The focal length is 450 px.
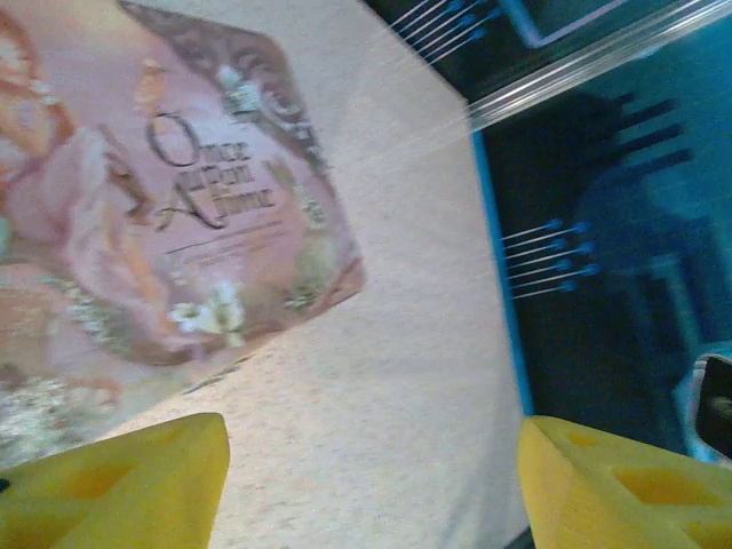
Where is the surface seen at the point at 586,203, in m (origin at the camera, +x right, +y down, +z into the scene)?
(0.365, -0.117, 0.734)

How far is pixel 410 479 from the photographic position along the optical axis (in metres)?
0.425

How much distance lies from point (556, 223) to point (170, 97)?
27.13 inches

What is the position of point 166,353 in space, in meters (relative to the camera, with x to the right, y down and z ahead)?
(-0.082, 0.033, 0.183)

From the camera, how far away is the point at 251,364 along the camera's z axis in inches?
12.45

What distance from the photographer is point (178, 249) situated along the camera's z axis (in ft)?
0.654

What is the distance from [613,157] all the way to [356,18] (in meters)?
0.462

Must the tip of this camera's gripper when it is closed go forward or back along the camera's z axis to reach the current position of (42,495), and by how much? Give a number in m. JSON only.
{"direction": "back", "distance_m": 0.032}

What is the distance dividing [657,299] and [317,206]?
59.2 centimetres

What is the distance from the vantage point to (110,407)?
161mm

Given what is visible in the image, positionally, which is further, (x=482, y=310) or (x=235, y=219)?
(x=482, y=310)

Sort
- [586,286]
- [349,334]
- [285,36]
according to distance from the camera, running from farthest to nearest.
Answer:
[586,286], [285,36], [349,334]

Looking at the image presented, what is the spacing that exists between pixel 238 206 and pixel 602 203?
2.187 feet

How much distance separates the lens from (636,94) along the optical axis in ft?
2.326

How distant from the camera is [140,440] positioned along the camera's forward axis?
0.249 ft

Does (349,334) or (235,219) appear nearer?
(235,219)

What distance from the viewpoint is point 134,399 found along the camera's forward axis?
0.168m

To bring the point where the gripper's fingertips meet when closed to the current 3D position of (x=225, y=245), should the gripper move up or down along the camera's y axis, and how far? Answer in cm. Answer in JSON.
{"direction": "up", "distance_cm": 4.8}

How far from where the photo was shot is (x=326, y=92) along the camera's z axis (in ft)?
1.563

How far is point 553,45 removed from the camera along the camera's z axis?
0.730 meters

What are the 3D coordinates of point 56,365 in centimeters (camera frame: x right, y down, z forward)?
(-10.6, 3.1, 15.2)

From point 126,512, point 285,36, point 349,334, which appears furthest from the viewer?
point 285,36

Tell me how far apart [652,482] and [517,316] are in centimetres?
74.0

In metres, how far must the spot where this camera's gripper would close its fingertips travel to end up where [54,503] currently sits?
0.055

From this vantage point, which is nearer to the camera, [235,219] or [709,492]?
[709,492]

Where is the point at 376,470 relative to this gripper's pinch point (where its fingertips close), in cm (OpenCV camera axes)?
(0.8, 14.0, 29.9)

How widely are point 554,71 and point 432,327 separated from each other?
54.2 cm
